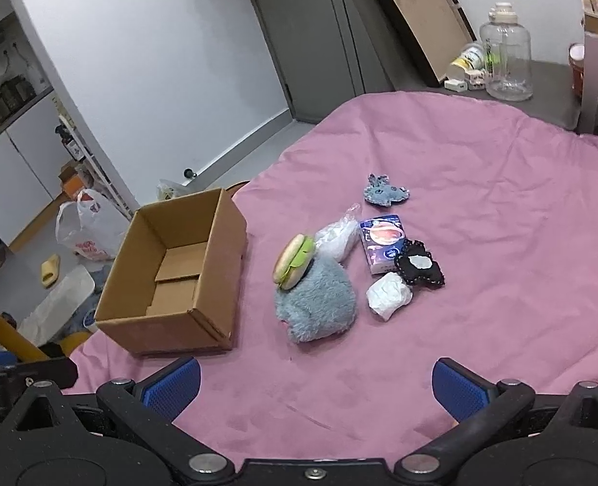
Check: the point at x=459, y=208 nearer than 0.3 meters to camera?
no
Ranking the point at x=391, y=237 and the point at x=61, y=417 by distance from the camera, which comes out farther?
Looks like the point at x=391, y=237.
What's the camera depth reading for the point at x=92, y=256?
Looks like 1.332 meters.
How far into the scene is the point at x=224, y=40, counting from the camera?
I'd estimate 1.389 meters.
